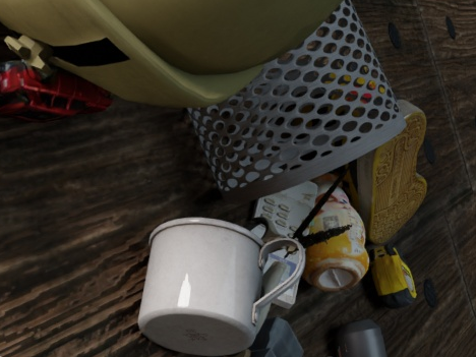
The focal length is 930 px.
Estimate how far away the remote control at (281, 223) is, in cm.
79.2
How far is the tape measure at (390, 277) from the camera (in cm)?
96.9
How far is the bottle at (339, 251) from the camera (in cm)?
84.8
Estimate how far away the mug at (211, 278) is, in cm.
63.7
